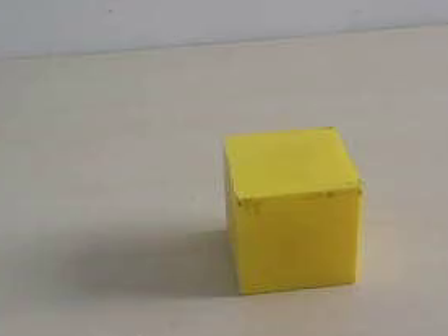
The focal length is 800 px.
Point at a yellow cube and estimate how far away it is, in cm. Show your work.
Position in the image: (294, 184)
Edge pixels: (288, 132), (301, 287)
Apparent size = sqrt((301 - 288)**2 + (287 - 132)**2) = 156 px
Actual size ~ 8.0 cm
Depth = focal length * actual size / apparent size = 800 * 8.0 / 156 = 41.0 cm
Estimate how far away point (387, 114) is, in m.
0.551
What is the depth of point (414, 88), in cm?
58.0
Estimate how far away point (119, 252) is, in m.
0.439
